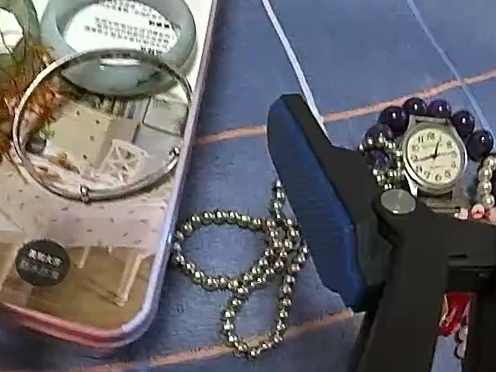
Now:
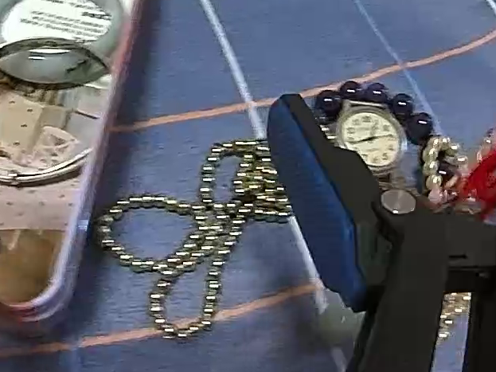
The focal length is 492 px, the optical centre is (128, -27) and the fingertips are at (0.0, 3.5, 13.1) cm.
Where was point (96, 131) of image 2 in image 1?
[173, 147]
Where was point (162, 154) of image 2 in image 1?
[233, 169]
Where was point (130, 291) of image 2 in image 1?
[202, 309]
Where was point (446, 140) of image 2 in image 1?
out of view
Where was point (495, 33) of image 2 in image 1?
out of view
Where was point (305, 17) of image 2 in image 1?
[368, 31]
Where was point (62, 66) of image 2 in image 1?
[132, 77]
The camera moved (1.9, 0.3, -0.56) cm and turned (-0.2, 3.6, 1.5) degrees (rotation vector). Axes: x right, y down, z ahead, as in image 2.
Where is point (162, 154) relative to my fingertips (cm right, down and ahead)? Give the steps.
Same point in image 1: (233, 169)
Lens distortion: too large to triangulate
Depth by eye ≈ 19.6 cm
Right of the camera ≈ 1.4 cm
Down from the camera ≈ 7.5 cm
Offset = (right, down, depth) − fingertips = (1.4, 7.5, 19.6) − (0.0, 3.5, 13.1) = (1.4, 4.0, 6.5) cm
Between the fingers? no
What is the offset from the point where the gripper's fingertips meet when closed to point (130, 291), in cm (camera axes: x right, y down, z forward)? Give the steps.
Same point in image 1: (202, 309)
Lens distortion: too large to triangulate
Depth by eye ≈ 14.8 cm
Right of the camera ≈ 0.1 cm
Down from the camera ≈ 11.3 cm
Offset = (right, down, depth) − fingertips = (0.1, 11.3, 14.8) − (0.0, 3.5, 13.1) = (0.1, 7.8, 1.7) cm
Between the fingers? no
